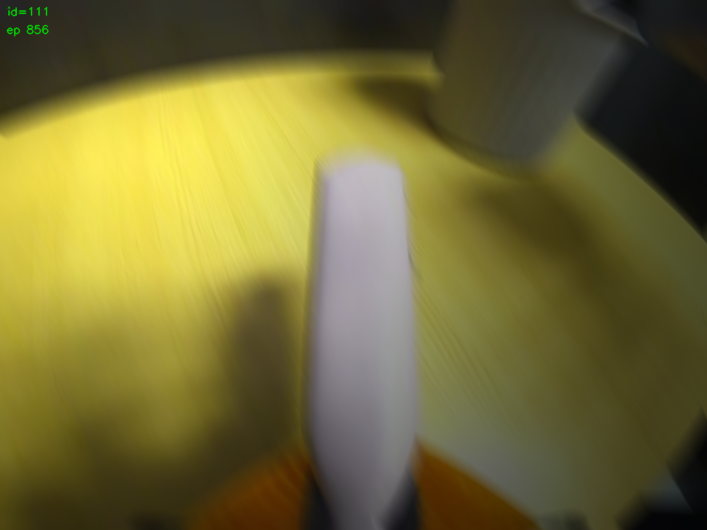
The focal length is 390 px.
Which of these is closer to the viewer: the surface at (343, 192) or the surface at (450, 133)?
the surface at (343, 192)

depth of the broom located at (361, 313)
0.126 m

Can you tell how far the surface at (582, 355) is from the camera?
0.267 m

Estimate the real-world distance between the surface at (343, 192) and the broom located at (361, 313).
0.058 m

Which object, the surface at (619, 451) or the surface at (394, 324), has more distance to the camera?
the surface at (619, 451)

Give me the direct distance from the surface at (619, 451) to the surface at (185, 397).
0.327 m

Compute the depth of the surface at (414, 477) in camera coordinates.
0.108 m

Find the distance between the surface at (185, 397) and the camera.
0.204 m

